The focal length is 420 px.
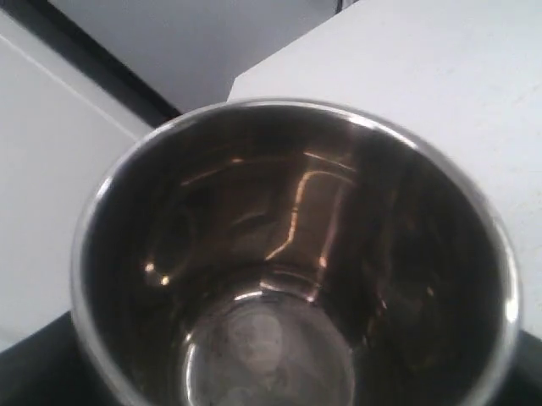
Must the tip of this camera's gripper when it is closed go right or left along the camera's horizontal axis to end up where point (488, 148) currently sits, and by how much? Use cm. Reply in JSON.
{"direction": "right", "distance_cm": 18.4}

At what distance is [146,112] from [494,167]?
99.4 centimetres

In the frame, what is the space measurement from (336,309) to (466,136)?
29.9cm

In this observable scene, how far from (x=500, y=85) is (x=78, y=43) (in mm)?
1010

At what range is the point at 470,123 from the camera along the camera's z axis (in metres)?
0.386

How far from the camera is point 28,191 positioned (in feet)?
3.077

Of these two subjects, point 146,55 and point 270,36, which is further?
point 146,55

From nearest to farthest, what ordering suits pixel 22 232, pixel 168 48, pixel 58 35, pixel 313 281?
pixel 313 281 < pixel 22 232 < pixel 58 35 < pixel 168 48

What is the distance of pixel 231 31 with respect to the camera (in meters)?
1.066

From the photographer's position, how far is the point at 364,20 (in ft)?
2.054

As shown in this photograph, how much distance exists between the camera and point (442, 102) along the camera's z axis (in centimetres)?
42.4

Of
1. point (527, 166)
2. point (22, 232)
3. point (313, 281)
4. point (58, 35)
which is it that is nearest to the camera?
point (313, 281)

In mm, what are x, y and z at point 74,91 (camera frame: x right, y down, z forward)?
(-476, -227, 1029)

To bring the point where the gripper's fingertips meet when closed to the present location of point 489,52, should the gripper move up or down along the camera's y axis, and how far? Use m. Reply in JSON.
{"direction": "up", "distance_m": 0.163}

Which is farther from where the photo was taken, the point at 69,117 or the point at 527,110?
the point at 69,117

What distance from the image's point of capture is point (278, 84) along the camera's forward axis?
2.306 ft

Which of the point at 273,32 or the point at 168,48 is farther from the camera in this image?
the point at 168,48

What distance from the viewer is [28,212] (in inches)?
36.64

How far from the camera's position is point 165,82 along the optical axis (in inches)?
46.94

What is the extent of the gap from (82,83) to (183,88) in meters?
0.272

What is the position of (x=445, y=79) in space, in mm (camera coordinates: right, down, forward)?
(184, -110, 440)

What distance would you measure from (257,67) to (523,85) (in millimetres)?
523

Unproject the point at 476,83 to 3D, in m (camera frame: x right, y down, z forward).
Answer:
(0.201, -0.098, 0.408)

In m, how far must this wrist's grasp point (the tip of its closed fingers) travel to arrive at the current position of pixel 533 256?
0.244

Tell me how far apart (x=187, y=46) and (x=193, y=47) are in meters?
0.016

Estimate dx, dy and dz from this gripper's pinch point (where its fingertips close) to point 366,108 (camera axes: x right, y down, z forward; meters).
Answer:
(0.114, -0.123, 0.381)

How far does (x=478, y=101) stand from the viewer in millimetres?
394
